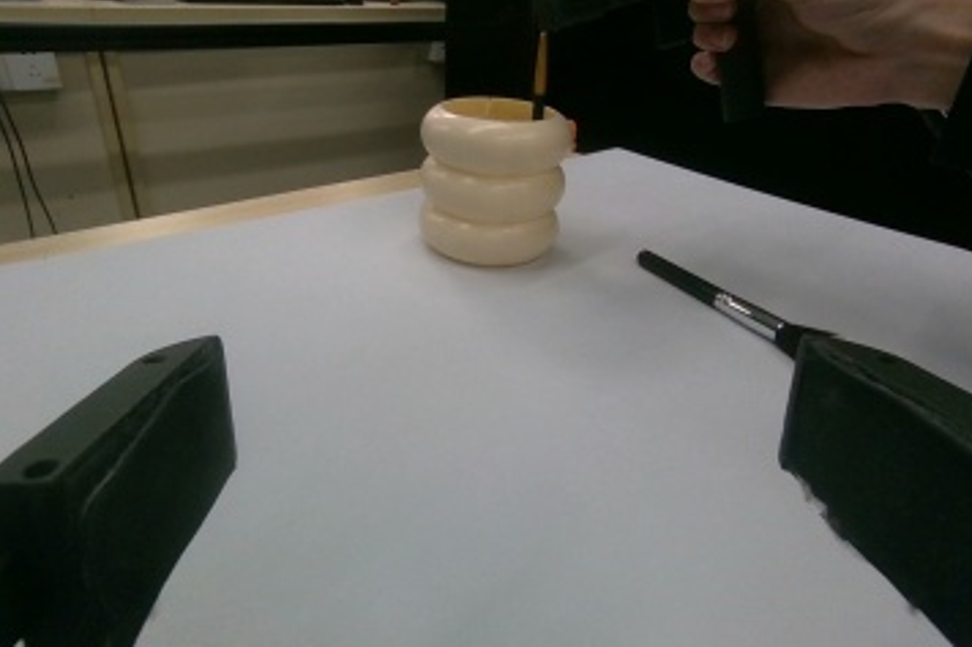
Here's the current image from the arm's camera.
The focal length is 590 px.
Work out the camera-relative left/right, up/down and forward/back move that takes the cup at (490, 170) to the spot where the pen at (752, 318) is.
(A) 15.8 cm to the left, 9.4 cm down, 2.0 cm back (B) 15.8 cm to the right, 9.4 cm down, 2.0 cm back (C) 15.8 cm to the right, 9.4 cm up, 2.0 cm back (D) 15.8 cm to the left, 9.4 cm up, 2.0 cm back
B
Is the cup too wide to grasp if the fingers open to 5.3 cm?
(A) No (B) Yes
B
